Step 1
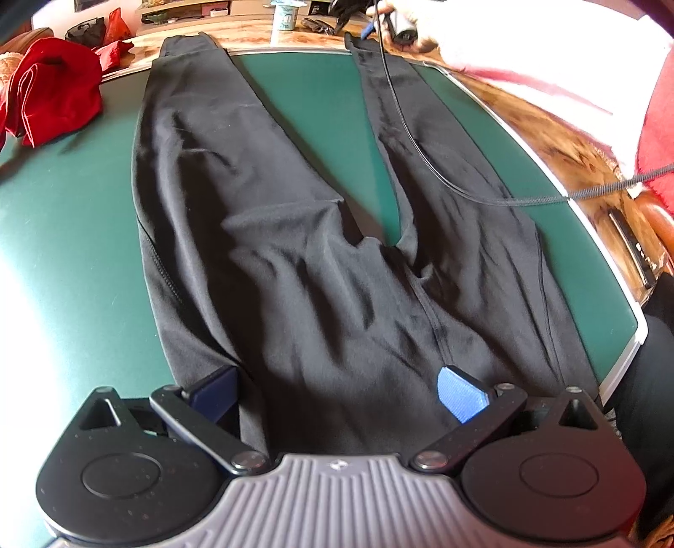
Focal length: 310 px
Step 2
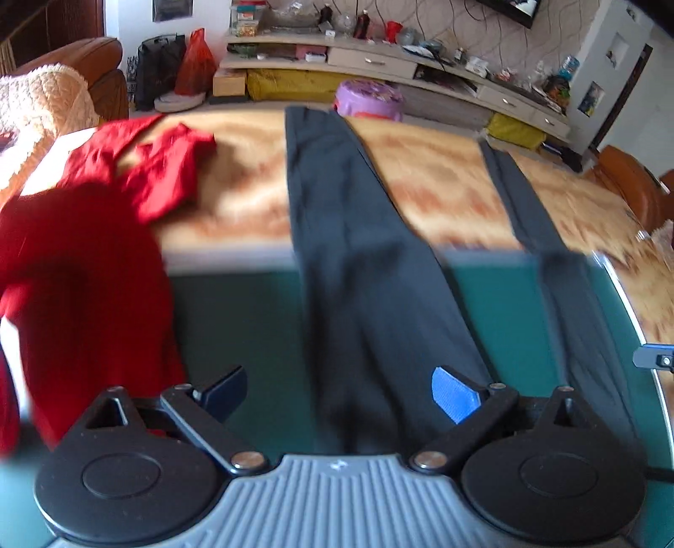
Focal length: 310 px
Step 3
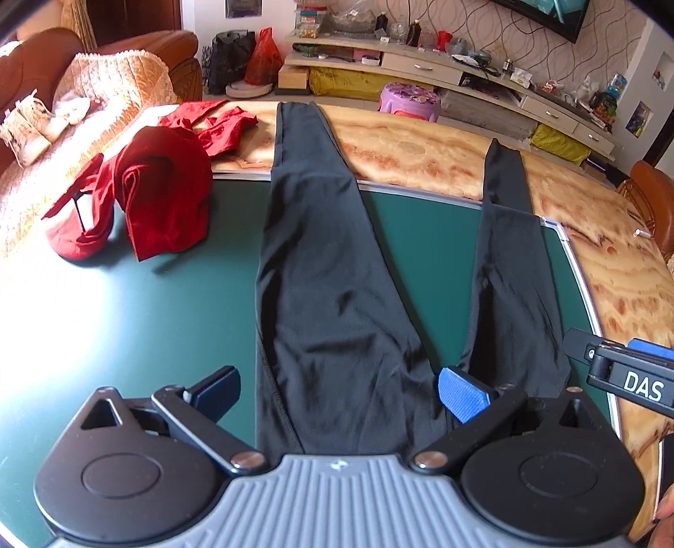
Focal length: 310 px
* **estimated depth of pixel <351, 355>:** 29.8 cm.
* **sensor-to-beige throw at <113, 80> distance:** 73.0 cm.
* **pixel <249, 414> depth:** 25.9 cm.
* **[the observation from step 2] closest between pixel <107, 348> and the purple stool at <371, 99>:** Pixel <107, 348>.
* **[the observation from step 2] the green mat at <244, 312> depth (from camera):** 20.7 cm.
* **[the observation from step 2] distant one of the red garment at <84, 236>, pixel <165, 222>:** Pixel <165, 222>.
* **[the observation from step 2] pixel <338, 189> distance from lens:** 30.8 cm.
